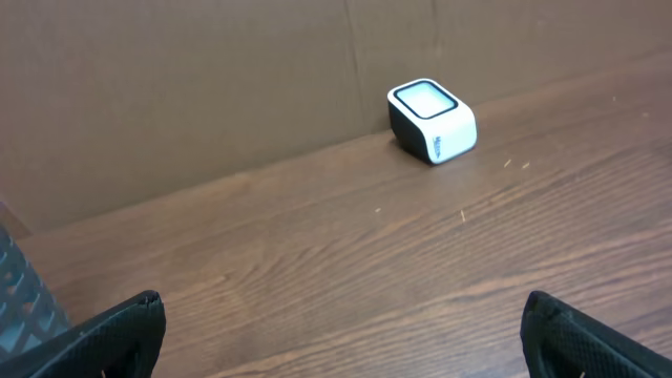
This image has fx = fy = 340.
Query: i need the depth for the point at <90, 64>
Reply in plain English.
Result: I'd say 506 mm.
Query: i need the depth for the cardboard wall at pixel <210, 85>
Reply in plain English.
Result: I'd say 550 mm.
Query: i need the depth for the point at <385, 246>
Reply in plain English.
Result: I'd say 383 mm.
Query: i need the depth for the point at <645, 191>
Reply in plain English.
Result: I'd say 367 mm.
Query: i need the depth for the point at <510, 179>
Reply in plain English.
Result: I'd say 435 mm.
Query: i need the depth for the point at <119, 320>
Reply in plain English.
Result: I'd say 75 mm.
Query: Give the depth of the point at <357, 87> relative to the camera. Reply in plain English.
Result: The point at <357, 87> sits about 595 mm away.
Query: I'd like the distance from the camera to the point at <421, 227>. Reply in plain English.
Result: Looks like 395 mm.
